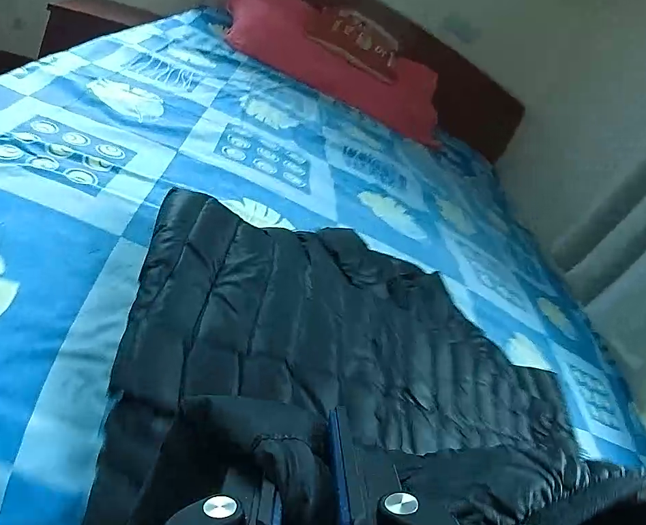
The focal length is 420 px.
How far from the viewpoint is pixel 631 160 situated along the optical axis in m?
0.960

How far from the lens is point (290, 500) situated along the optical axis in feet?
0.277

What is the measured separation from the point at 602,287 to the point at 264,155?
2.841 feet

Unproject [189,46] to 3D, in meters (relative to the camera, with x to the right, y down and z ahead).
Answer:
(-0.342, -0.583, 0.965)

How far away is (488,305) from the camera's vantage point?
0.680 meters

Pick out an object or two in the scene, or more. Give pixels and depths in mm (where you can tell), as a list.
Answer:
- red pillow (331, 61): 1269 mm
- dark wooden headboard (471, 90): 1677 mm
- black quilted puffer jacket (321, 315)

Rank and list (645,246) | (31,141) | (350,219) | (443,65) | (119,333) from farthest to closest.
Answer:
(443,65)
(645,246)
(350,219)
(31,141)
(119,333)

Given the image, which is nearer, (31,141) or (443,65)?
(31,141)

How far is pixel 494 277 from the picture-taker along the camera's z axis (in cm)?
80.1

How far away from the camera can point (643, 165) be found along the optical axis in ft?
2.928

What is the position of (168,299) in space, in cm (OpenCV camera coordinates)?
(-10.5, 2.4, 27.4)

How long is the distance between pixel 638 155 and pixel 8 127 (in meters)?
1.417

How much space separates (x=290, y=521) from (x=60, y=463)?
0.179 metres

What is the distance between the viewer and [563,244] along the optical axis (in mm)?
1098

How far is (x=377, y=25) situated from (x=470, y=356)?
4.617 ft

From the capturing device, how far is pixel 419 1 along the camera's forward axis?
4.962 ft

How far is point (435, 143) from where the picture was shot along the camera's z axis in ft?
4.764

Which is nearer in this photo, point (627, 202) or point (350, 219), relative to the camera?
point (350, 219)
